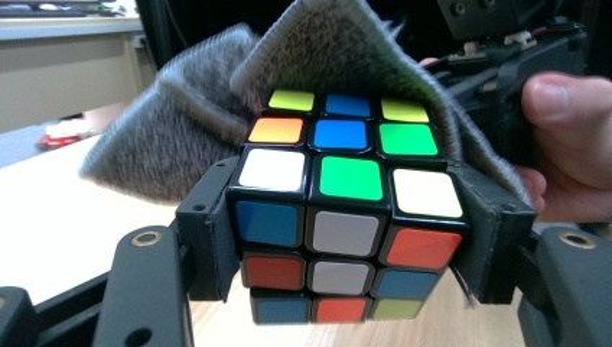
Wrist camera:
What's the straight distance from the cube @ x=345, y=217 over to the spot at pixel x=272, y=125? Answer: ~3.9 centimetres
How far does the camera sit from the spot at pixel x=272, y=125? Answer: ~9.7 centimetres
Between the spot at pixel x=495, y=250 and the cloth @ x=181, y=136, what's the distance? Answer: ~11.5 centimetres
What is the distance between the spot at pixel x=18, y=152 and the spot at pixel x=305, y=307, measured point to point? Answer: ~227.6 centimetres
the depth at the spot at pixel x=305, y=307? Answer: ~9.9 centimetres
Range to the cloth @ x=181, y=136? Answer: ~12.9 centimetres
